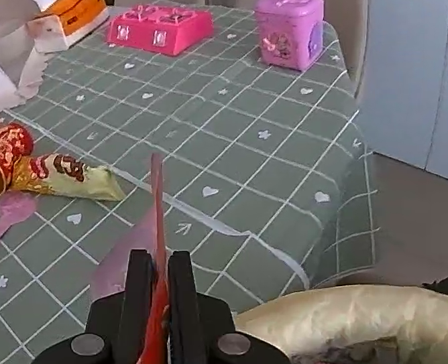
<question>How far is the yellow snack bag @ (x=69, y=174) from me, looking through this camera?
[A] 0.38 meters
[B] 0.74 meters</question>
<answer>A</answer>
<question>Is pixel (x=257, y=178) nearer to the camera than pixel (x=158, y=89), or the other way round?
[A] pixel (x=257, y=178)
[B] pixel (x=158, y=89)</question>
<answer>A</answer>
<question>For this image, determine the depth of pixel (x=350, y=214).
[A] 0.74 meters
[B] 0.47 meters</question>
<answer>B</answer>
